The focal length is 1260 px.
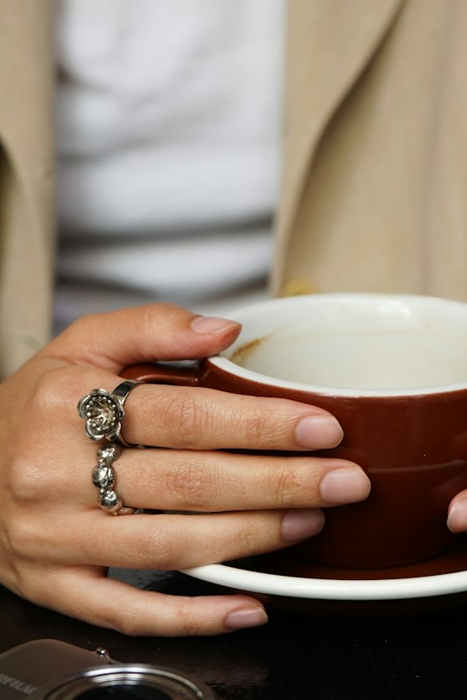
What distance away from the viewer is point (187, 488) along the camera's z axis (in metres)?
0.56

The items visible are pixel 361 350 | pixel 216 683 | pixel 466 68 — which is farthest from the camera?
pixel 466 68

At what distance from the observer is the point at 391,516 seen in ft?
1.77

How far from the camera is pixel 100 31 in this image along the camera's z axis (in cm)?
107

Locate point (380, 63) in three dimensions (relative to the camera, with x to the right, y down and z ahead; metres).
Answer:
(0.12, -0.24, 1.06)

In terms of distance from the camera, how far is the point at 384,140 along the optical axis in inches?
42.1

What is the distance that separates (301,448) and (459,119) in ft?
1.91

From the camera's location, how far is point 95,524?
1.91 feet

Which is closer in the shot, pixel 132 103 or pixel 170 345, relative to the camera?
pixel 170 345

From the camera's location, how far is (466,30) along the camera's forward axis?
102 centimetres

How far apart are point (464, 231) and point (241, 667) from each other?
1.93ft

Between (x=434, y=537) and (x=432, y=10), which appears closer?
(x=434, y=537)

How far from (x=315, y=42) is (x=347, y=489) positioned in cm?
59

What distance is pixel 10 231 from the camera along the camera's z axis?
1053 mm

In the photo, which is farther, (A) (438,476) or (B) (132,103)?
(B) (132,103)

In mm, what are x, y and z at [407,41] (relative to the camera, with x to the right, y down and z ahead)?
(146, -260, 1053)

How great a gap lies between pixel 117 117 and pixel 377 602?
66 cm

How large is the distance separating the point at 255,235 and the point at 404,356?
1.66 feet

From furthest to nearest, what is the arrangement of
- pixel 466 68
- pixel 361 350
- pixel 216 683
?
pixel 466 68
pixel 361 350
pixel 216 683

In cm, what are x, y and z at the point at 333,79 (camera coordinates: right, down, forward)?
(8, -22, 103)

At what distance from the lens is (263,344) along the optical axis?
0.63 m

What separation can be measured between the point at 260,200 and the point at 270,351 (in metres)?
0.50

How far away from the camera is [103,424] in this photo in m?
0.57
